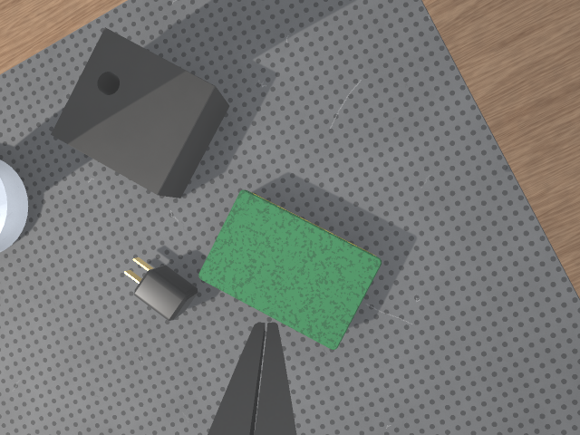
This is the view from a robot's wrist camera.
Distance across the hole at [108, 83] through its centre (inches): 0.7
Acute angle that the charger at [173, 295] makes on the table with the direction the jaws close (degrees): 36
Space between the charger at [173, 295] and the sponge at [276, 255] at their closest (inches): 0.7
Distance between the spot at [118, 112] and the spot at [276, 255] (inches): 6.0
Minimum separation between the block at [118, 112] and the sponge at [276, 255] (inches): 1.9
